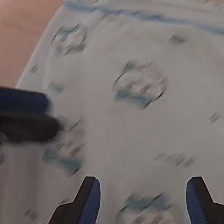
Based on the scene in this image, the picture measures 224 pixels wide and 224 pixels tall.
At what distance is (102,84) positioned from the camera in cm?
19.6

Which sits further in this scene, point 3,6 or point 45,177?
point 3,6

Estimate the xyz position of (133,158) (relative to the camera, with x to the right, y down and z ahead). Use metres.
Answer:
(0.013, 0.030, 0.162)

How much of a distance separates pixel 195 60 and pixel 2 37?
0.218 m

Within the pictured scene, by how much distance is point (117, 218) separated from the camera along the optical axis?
5.77 inches

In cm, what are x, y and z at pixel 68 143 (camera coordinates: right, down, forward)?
(-3.2, 2.2, 18.1)

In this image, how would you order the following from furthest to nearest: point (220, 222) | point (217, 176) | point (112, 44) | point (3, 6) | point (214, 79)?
point (3, 6)
point (112, 44)
point (214, 79)
point (217, 176)
point (220, 222)

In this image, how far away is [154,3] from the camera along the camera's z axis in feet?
0.748

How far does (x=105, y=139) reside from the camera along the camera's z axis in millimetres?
174

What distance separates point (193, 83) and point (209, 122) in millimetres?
33

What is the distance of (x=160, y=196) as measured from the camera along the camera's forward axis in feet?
0.478

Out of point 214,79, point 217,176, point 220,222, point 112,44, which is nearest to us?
point 220,222

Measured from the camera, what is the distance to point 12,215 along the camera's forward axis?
166 mm

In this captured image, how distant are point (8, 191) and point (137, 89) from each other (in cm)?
12.5

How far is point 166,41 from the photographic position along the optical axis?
0.653 feet

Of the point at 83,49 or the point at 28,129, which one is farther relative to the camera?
the point at 83,49

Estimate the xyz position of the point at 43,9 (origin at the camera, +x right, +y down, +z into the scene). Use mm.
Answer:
(-84, -121, 277)

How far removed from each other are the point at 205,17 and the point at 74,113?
0.142 metres

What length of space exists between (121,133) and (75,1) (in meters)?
0.176

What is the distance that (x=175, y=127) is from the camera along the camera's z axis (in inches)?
6.40

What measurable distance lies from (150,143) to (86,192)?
6.6 centimetres

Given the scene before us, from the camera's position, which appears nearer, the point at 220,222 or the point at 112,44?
the point at 220,222

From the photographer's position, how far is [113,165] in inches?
6.43
